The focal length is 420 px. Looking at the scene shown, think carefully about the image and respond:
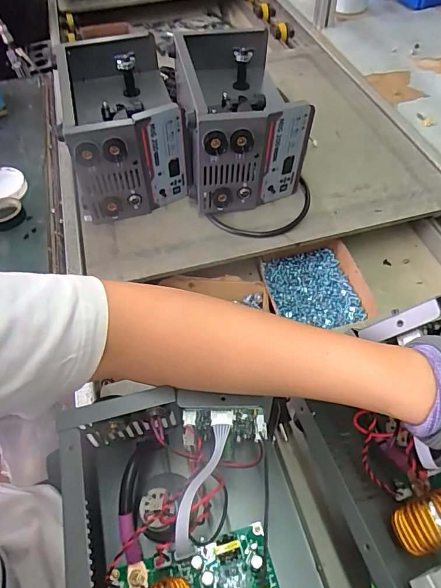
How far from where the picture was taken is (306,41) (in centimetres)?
106.3

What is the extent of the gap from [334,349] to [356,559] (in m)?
0.246

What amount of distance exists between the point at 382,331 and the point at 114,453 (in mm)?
264

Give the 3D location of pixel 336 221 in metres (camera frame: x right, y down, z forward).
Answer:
(0.184, -0.115, 0.666)

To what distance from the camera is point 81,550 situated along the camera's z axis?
267 millimetres

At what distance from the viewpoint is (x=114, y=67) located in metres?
0.722

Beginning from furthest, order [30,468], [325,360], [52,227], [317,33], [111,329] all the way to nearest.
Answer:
[317,33], [30,468], [52,227], [111,329], [325,360]

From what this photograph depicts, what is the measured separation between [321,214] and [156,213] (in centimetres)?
26.7

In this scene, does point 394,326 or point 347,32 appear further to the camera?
point 347,32

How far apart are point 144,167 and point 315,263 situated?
311 mm

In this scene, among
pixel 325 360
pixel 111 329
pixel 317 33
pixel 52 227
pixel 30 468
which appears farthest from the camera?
pixel 317 33

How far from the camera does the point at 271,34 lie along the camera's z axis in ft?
3.767

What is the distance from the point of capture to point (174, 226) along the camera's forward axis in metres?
0.663

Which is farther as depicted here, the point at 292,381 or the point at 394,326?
the point at 394,326

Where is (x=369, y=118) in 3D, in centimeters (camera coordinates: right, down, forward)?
(29.0, -34.0, 81.4)

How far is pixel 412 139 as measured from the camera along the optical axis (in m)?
0.770

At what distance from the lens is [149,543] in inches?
13.61

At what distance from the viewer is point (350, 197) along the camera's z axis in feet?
2.287

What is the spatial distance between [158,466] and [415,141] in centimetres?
71.7

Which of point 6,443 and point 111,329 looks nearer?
point 111,329

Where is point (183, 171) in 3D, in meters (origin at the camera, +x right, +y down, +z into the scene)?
(-0.059, -0.194, 0.662)

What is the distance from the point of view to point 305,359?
277mm

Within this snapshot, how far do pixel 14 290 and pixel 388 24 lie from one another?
1.195m
